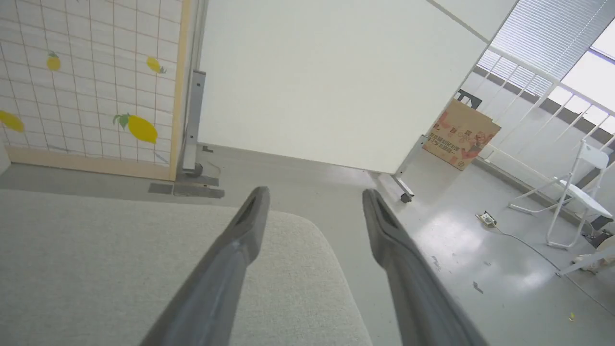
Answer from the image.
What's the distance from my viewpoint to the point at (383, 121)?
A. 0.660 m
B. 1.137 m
B
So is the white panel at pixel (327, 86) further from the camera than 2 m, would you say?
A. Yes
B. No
B
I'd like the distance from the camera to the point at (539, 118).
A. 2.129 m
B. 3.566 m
A
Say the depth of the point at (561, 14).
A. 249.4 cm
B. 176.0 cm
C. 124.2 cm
B
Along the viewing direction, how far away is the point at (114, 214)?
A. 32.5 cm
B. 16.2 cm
A
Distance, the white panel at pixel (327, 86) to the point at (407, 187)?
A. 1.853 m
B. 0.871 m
B
